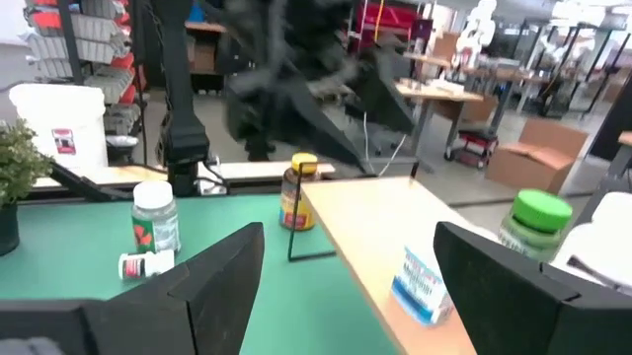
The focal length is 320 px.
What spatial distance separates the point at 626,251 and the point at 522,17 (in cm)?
548.7

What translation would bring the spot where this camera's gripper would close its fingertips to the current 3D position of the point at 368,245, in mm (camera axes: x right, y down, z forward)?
(46, 54, 240)

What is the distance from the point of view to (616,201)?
22.6 centimetres

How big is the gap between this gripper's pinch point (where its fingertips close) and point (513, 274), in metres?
0.052

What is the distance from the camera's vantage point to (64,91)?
183.4cm

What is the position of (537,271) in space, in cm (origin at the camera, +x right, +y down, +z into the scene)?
(4.8, 2.0, 6.8)

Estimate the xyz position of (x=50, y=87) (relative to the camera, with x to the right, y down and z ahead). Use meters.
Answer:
(-1.565, -0.540, 1.849)

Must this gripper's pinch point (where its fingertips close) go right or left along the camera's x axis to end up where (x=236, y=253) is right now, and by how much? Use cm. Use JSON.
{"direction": "left", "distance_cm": 3.1}

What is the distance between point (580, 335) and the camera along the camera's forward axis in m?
0.053

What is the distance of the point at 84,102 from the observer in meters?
1.834

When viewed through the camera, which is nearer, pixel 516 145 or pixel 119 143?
pixel 119 143

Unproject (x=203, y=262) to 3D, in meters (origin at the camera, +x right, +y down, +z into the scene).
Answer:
(-0.026, 0.019, 0.073)

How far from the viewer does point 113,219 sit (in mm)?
538

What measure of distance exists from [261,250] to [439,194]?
110.58 inches

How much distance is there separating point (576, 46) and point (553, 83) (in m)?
0.536

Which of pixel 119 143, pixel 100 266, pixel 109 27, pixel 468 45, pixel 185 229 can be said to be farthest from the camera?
pixel 468 45

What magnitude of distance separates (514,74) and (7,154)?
396.0 centimetres

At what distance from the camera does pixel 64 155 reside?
6.266 feet

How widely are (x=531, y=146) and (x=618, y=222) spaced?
351.7cm

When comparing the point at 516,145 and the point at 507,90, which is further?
the point at 507,90

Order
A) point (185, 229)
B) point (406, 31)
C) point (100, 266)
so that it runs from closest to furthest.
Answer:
1. point (100, 266)
2. point (185, 229)
3. point (406, 31)

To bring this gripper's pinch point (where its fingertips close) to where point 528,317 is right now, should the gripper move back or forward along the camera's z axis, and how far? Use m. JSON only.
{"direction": "back", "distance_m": 0.045}

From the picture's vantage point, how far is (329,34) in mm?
257

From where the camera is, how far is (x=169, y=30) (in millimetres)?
509

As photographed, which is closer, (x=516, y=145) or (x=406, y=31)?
(x=516, y=145)

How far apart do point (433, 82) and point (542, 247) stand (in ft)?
10.174

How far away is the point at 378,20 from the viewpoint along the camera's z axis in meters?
4.082
